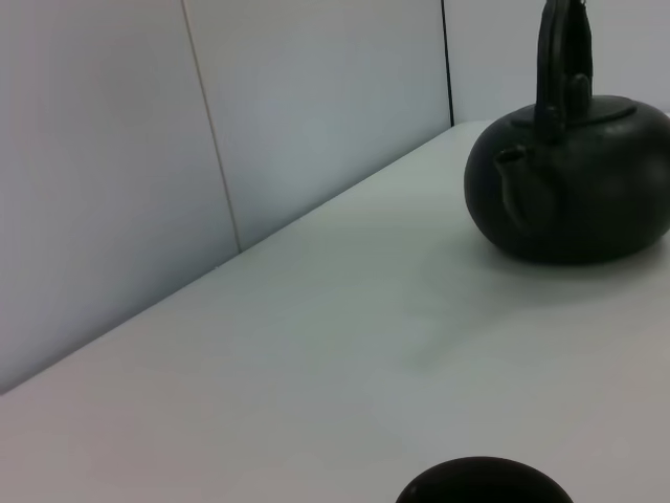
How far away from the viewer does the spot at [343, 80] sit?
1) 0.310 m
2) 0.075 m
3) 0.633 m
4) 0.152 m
3
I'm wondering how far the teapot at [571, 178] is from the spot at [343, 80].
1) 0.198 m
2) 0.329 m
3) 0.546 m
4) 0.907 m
2
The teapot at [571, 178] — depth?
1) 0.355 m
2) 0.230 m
1
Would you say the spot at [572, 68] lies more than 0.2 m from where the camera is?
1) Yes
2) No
1
